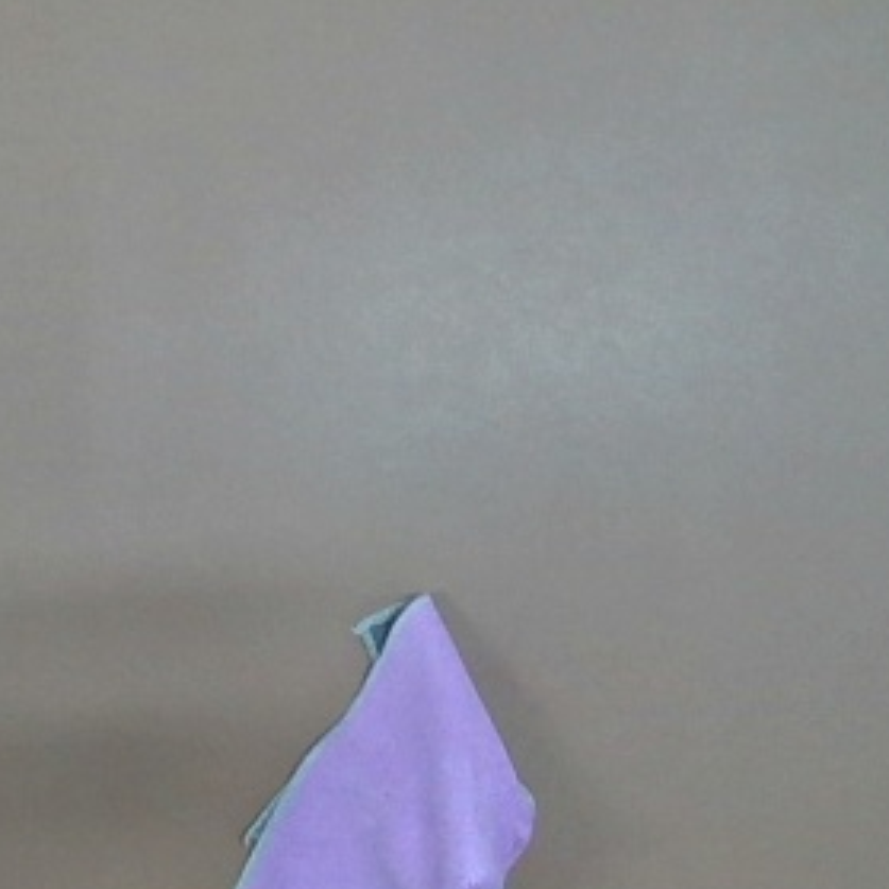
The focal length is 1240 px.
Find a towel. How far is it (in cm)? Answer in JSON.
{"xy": [393, 826], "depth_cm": 60.3}
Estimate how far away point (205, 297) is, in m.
0.60
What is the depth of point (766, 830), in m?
0.60
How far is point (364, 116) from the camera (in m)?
0.59
